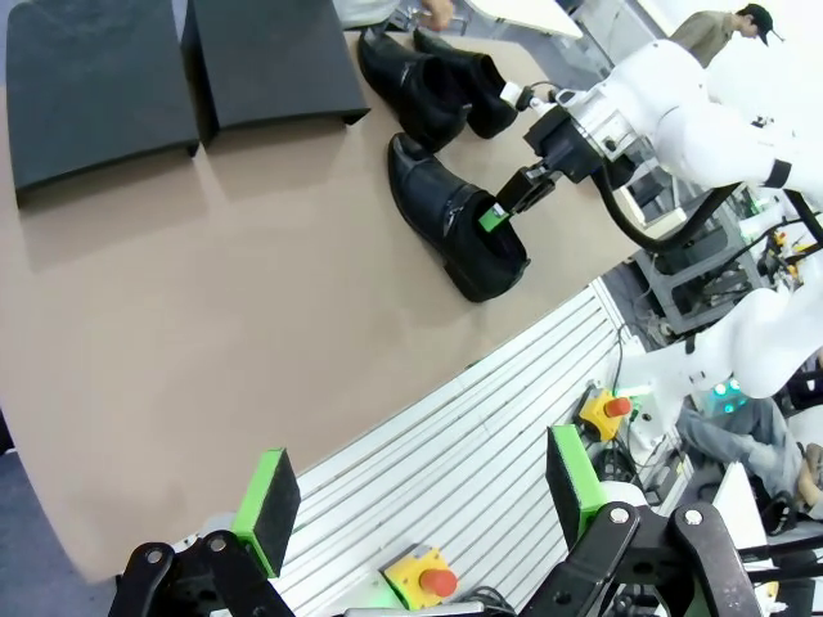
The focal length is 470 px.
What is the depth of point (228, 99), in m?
0.467
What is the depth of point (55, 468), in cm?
32.4
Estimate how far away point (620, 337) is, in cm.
102.7
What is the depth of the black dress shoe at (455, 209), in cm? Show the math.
True size ~ 10.1 cm
Opposite edges: (421, 236), (480, 190)
Size in pixels = sqrt((480 - 421)**2 + (236 - 190)**2) = 75 px
Depth = focal length * true size / size in pixels = 470 * 10.1 / 75 = 63.3 cm
